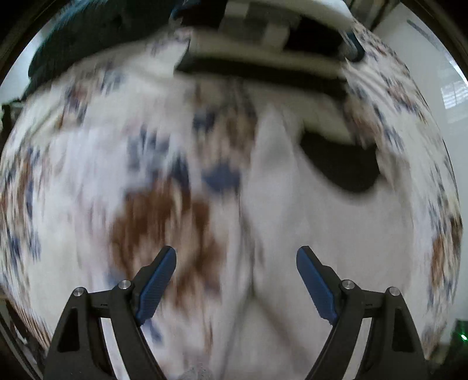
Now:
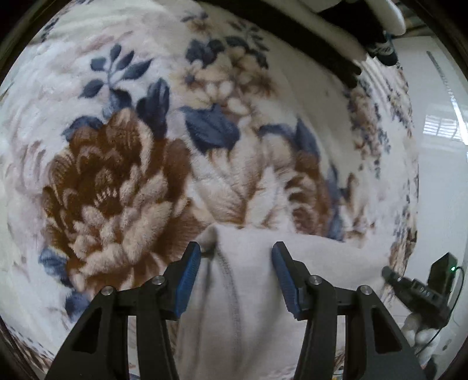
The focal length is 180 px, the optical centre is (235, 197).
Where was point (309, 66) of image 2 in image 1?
[293, 99]
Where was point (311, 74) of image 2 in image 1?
[296, 105]
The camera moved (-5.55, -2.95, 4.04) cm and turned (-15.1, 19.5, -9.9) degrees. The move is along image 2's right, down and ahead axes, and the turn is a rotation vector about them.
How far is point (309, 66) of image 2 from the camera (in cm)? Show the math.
Match in image 1: (293, 99)
Lens distortion: too large to triangulate
Estimated depth ≈ 18.1 cm
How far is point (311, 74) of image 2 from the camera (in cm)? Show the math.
Match in image 1: (296, 105)
Lens distortion: too large to triangulate
Estimated depth ≈ 18.1 cm
